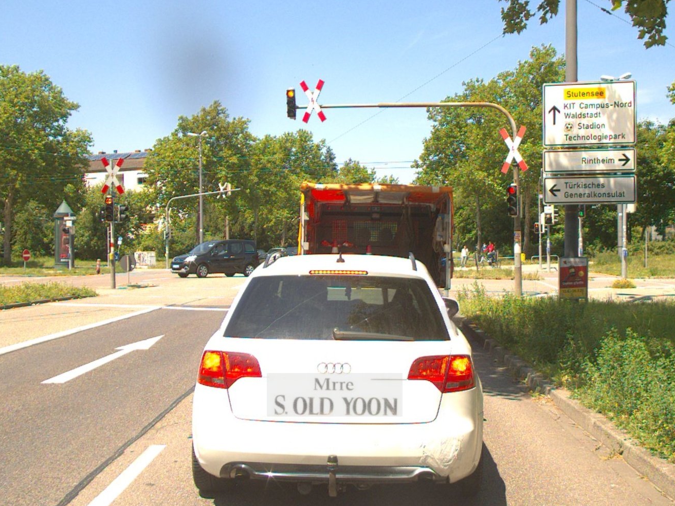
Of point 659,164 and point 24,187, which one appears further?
point 24,187

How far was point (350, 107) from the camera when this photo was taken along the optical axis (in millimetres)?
25279

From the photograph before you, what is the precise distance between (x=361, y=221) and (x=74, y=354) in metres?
5.58

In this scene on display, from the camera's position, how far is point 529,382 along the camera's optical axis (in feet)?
30.8

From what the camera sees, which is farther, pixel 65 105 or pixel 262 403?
pixel 65 105

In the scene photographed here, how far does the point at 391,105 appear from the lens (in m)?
24.8

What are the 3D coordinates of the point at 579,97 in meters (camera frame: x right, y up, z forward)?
(5.37, 3.30, 18.33)

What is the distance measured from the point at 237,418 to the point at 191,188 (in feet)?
238

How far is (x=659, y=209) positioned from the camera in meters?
62.6

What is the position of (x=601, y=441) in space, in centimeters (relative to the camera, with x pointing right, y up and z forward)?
(209, -142, 655)

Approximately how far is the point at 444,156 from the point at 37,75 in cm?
3489

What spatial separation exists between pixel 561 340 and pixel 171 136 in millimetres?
72194

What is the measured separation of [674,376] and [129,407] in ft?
16.0

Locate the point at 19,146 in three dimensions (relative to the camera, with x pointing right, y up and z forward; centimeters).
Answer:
(-2528, 808, 6630)

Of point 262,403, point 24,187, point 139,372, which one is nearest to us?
point 262,403

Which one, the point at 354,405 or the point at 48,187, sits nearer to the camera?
the point at 354,405

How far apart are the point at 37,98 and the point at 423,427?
70.4 m

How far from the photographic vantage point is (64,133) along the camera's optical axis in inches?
2753

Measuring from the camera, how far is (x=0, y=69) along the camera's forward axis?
232ft

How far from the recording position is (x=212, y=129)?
77.6m

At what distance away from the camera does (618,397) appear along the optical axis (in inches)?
272

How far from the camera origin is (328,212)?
15.1 meters

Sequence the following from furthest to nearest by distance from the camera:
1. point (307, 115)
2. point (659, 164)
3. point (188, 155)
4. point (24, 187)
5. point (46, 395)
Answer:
point (188, 155)
point (24, 187)
point (659, 164)
point (307, 115)
point (46, 395)
